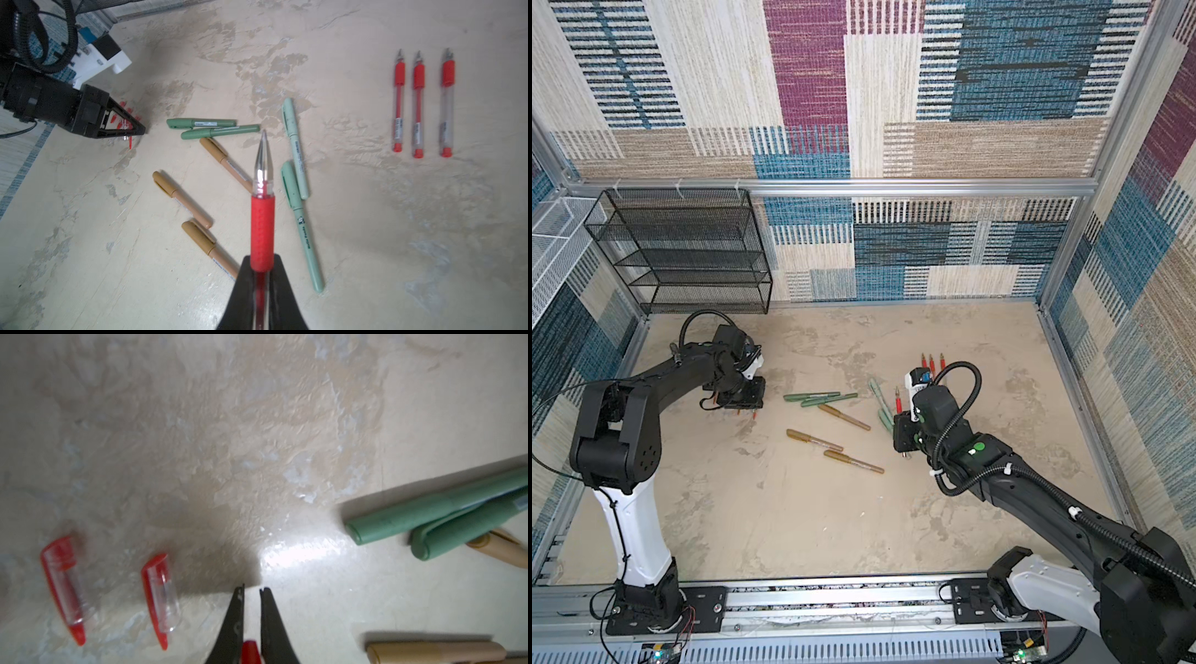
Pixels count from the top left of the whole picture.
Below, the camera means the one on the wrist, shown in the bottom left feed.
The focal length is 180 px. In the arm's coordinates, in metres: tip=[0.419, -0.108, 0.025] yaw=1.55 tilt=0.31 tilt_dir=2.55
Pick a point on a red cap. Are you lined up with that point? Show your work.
Red cap: pixel (251, 650)
Spot straight below the gripper: (249, 588)
Offset right in the picture ≈ -0.006 m
Offset up in the picture ≈ 0.013 m (as if seen from straight overhead; perspective puts the point's pixel below the landing spot)
Picture right, in the arm's axes = (cos(yaw), sin(yaw)) = (cos(1.55), sin(1.55)) = (0.021, 1.000)
Picture up, in the arm's axes = (-sin(yaw), cos(yaw)) = (-1.000, 0.021)
Move = offset right × picture right + offset up × picture up = -0.006 × (0.021, 1.000) + 0.013 × (-1.000, 0.021) = (-0.013, -0.006) m
Target = tip + move = (0.419, -0.108) + (-0.013, -0.006) = (0.406, -0.114) m
Distance to move = √((-0.013)² + (-0.006)²) = 0.014 m
Lined up (within 0.02 m)? 0.014 < 0.02, so yes
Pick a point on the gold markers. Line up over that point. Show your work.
Gold markers: pixel (427, 649)
Spot straight below the gripper: (249, 588)
Offset right in the picture ≈ 0.132 m
Offset up in the picture ≈ -0.062 m
Picture right, in the arm's axes = (cos(yaw), sin(yaw)) = (cos(1.55), sin(1.55)) = (0.021, 1.000)
Picture up, in the arm's axes = (-sin(yaw), cos(yaw)) = (-1.000, 0.021)
Move = offset right × picture right + offset up × picture up = 0.132 × (0.021, 1.000) + (-0.062) × (-1.000, 0.021) = (0.065, 0.131) m
Target = tip + move = (0.419, -0.108) + (0.065, 0.131) = (0.484, 0.023) m
Distance to move = √(0.065² + 0.131²) = 0.146 m
Lined up already (within 0.02 m)? 0.146 ≥ 0.02, so no
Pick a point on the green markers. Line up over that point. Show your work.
Green markers: pixel (427, 516)
Spot straight below the gripper: (249, 588)
Offset right in the picture ≈ 0.095 m
Offset up in the picture ≈ 0.038 m
Picture right, in the arm's axes = (cos(yaw), sin(yaw)) = (cos(1.55), sin(1.55)) = (0.021, 1.000)
Picture up, in the arm's axes = (-sin(yaw), cos(yaw)) = (-1.000, 0.021)
Move = offset right × picture right + offset up × picture up = 0.095 × (0.021, 1.000) + 0.038 × (-1.000, 0.021) = (-0.036, 0.096) m
Target = tip + move = (0.419, -0.108) + (-0.036, 0.096) = (0.383, -0.012) m
Distance to move = √((-0.036)² + 0.096²) = 0.103 m
Lined up already (within 0.02 m)? 0.103 ≥ 0.02, so no
